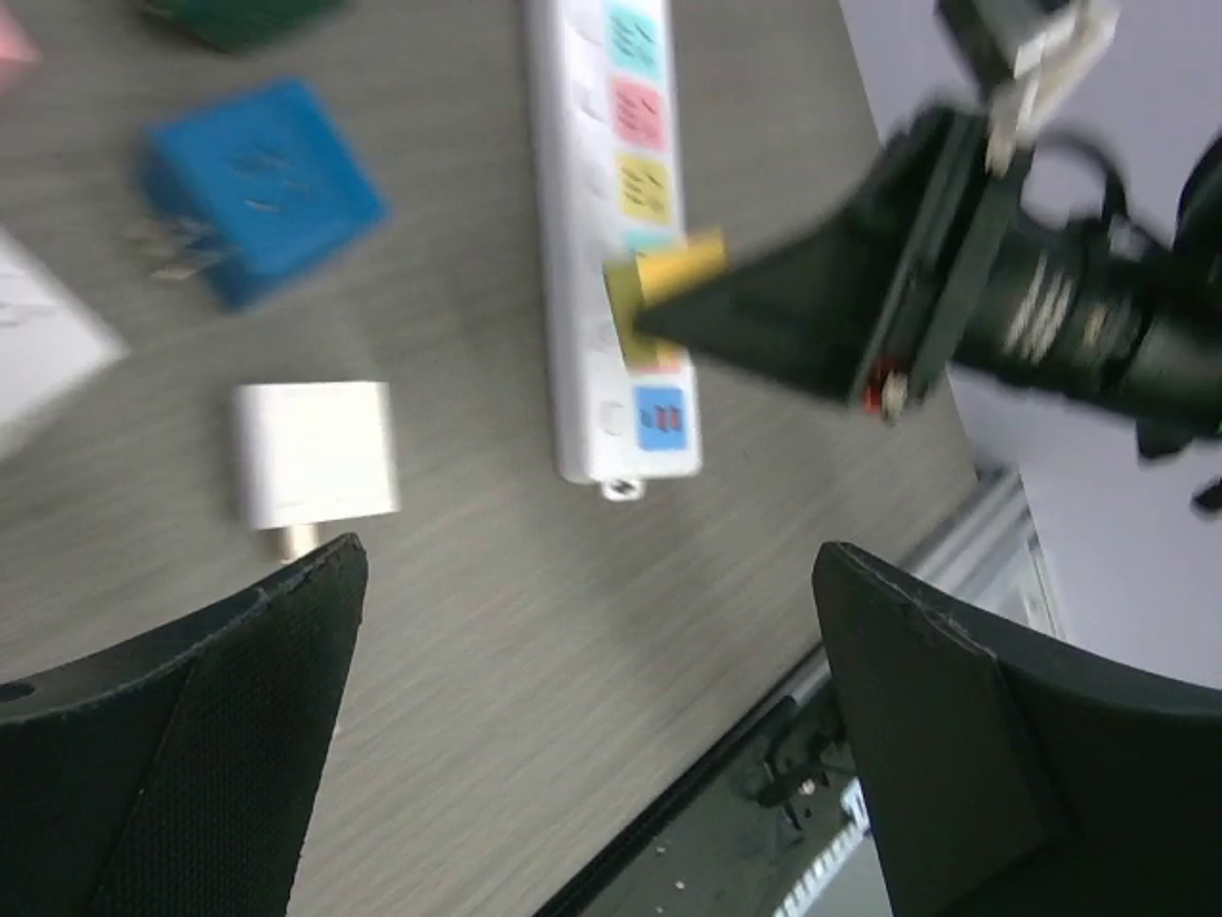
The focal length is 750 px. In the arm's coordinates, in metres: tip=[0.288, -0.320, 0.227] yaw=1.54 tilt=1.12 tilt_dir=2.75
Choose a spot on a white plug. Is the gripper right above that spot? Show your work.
White plug: pixel (316, 440)
Spot straight below the gripper: (304, 556)
Offset right in the picture ≈ -0.006 m
Offset up in the picture ≈ 0.045 m
Picture right, in the arm's axes = (cos(yaw), sin(yaw)) = (cos(1.54), sin(1.54)) = (0.031, 1.000)
Picture up, in the arm's axes = (-sin(yaw), cos(yaw)) = (-1.000, 0.031)
Move = offset right · picture right + offset up · picture up = -0.006 · (0.031, 1.000) + 0.045 · (-1.000, 0.031) = (-0.045, -0.005) m
New position = tip + move = (0.288, -0.320) + (-0.045, -0.005) = (0.243, -0.325) m
Distance to move = √((-0.045)² + (-0.005)²) = 0.045 m
Lined up (within 0.02 m)? 0.045 ≥ 0.02, so no
